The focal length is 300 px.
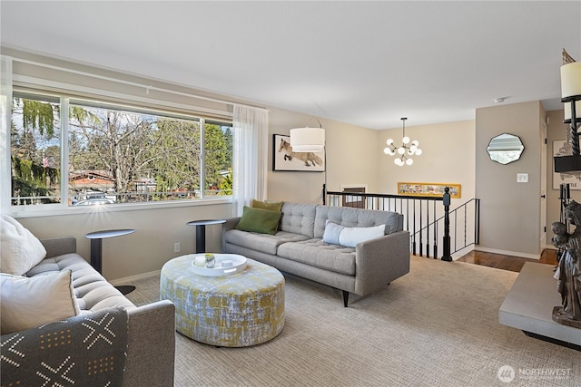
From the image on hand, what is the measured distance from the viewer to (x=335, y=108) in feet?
17.1

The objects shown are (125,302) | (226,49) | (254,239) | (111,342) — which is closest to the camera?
(111,342)

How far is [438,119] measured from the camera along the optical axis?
20.4 ft

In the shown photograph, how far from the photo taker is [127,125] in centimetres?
365

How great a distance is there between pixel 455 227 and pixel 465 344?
443 centimetres

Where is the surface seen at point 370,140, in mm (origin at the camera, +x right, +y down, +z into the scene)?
(1981, -1321, 7445)

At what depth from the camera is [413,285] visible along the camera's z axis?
3.38 m

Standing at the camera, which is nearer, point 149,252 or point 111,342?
point 111,342

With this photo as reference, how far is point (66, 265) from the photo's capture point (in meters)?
2.56

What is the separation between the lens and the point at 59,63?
3.08m

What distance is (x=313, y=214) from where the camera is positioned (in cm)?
390

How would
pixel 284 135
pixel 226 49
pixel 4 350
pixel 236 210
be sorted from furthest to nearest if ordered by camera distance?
pixel 284 135 > pixel 236 210 > pixel 226 49 > pixel 4 350

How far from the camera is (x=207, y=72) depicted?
347cm

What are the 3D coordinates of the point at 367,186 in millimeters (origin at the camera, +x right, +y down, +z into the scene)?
(1875, -177, 7379)

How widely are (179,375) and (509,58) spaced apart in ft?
12.9

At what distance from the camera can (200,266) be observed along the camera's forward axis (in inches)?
100

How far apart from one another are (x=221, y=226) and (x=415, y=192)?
15.7 ft

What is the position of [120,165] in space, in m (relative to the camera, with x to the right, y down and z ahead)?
(-2.03, -0.34, 3.61)

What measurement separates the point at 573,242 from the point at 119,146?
13.9 feet

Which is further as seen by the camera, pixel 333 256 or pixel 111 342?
pixel 333 256

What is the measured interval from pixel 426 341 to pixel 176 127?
3729mm

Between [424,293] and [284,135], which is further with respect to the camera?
[284,135]

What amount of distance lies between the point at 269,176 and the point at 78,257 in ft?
9.81
